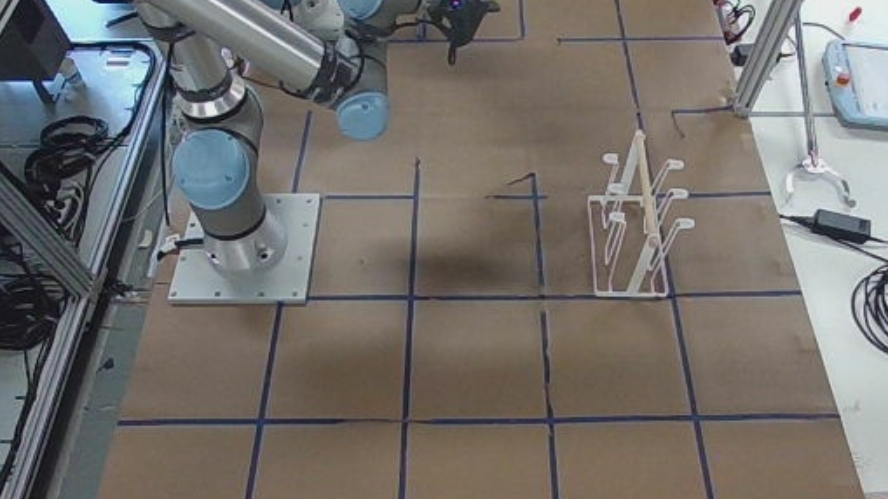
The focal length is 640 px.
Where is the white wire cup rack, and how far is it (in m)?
(637, 255), 1.072 m
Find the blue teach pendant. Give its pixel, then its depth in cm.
(873, 86), 151.3 cm
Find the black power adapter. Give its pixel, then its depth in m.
(824, 218), 1.333 m
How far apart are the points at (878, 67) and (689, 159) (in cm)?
61.7
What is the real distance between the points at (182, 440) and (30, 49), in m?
1.931
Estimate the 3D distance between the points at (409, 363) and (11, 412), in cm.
134.6
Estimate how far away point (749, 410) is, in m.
1.056
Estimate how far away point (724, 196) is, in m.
1.287
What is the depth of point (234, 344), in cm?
113.0
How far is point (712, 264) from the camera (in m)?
1.207
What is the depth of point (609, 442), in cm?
103.7
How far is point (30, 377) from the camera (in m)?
1.821
